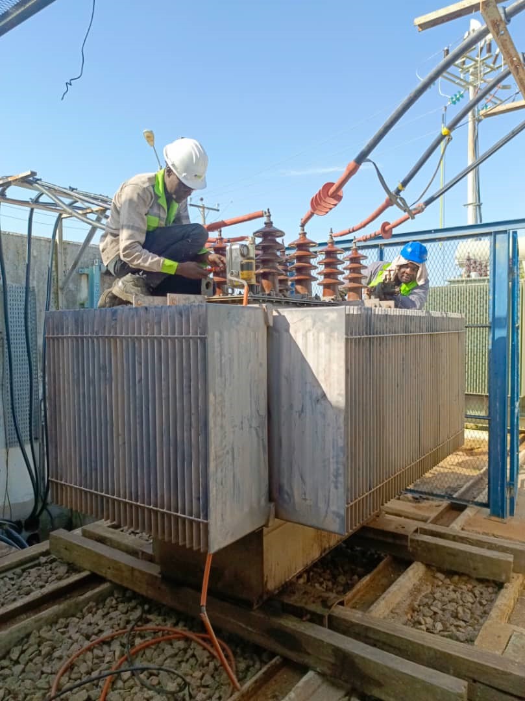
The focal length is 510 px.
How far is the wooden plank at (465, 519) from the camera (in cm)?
358.0
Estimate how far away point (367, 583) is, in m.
2.75
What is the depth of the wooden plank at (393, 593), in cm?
257.4
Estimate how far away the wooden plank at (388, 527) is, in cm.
306.2
